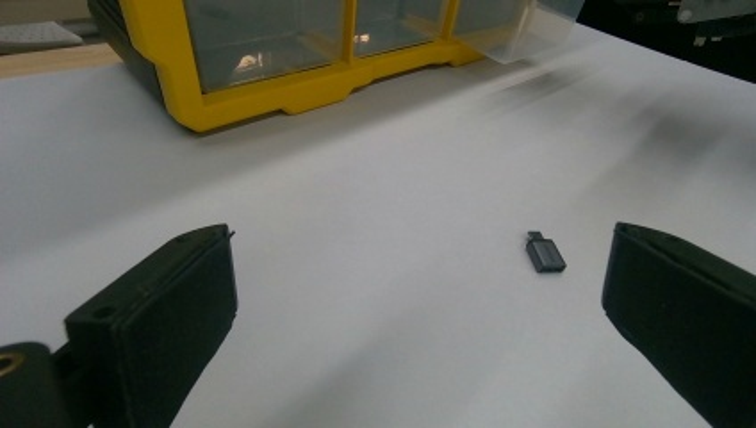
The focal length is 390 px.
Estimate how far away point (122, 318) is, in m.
0.055
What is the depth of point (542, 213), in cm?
23.8
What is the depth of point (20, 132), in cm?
23.3
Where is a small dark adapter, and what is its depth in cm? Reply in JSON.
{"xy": [544, 254], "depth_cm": 20.3}
